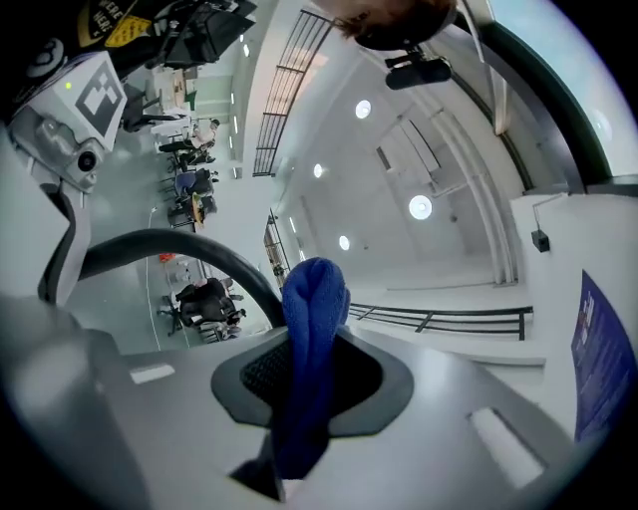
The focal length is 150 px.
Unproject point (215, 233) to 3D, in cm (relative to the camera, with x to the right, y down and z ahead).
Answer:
(-305.7, -58.2, 396.2)

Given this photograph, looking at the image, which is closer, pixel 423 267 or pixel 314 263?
pixel 314 263

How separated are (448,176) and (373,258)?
297.1 cm

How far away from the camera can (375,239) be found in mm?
4305

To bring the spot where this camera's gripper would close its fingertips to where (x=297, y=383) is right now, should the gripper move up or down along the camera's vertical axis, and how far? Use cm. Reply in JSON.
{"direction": "down", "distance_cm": 3.0}

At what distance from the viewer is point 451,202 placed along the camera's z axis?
247.7 centimetres

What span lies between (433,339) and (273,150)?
674.3 centimetres

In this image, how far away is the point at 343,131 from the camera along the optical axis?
3877 mm

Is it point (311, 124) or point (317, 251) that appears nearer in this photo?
point (311, 124)

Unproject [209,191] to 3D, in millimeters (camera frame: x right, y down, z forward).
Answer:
(-3101, -1755, 3578)

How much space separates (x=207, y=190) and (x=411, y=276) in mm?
6075

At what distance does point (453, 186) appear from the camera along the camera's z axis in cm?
211.4

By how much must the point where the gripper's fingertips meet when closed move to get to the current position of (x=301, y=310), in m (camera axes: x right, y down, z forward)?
(-0.003, -0.021, -0.025)

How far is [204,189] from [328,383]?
16.224 ft

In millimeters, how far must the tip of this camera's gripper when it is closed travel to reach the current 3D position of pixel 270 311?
37

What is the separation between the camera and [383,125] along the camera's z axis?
291.1 centimetres

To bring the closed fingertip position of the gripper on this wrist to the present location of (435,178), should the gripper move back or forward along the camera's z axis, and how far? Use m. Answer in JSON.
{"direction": "forward", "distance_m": 2.471}

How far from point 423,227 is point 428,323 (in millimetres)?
2309

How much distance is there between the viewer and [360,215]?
177.68 inches

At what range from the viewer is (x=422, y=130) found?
2371mm

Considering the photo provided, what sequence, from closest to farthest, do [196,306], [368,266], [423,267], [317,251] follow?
[196,306] < [423,267] < [368,266] < [317,251]

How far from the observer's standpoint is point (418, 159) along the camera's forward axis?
2.657 meters

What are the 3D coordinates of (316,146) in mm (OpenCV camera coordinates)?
(-79, -4052, 5043)

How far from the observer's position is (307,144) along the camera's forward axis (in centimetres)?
519.8

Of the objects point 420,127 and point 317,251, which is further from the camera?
point 317,251

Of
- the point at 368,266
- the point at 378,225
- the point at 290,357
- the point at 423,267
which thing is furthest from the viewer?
the point at 368,266

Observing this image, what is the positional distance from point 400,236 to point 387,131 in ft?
8.829
